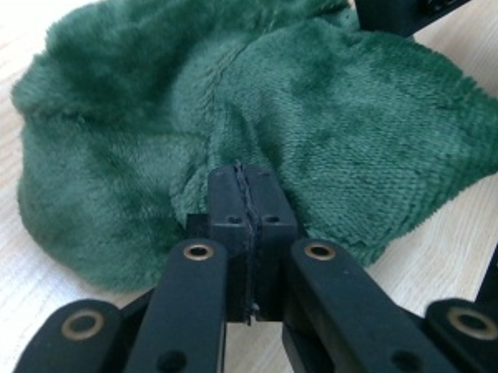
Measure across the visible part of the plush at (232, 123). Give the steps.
True size ≈ 12.1 cm
Endpoints: (24, 147), (486, 95)
Size in pixels = √((486 - 24)² + (147 - 95)²) = 465 px
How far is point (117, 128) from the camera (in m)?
0.110
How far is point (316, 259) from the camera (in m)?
0.070
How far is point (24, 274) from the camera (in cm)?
13.7
